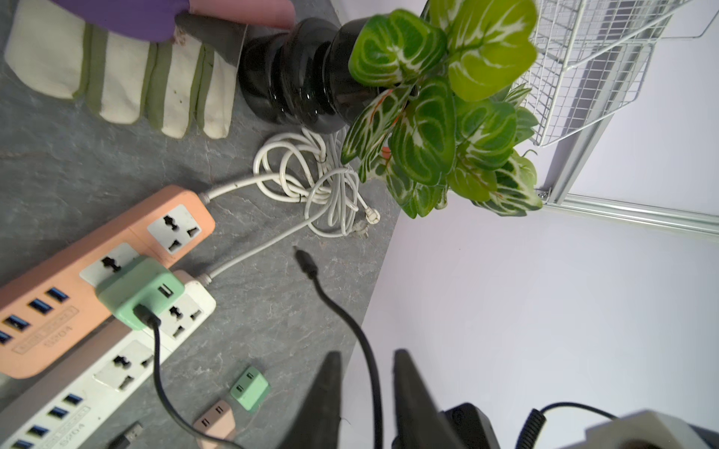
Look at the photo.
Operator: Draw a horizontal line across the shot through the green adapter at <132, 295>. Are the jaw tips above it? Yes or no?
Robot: no
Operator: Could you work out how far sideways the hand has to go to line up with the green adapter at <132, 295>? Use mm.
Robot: left: 162
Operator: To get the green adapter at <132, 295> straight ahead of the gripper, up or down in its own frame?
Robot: down
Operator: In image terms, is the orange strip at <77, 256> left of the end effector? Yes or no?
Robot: yes
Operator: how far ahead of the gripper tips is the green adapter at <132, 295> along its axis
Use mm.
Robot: 73
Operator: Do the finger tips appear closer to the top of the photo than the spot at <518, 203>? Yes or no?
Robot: no
